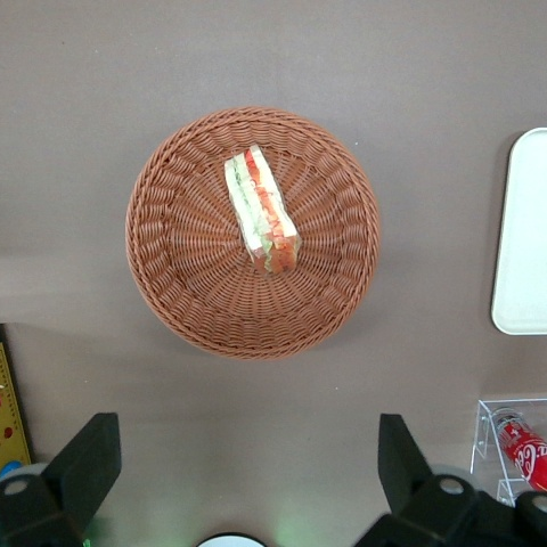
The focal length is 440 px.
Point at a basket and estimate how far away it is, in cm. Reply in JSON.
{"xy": [197, 278], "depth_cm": 56.6}
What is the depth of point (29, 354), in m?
0.605
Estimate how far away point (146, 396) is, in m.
0.622
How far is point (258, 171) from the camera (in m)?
0.492
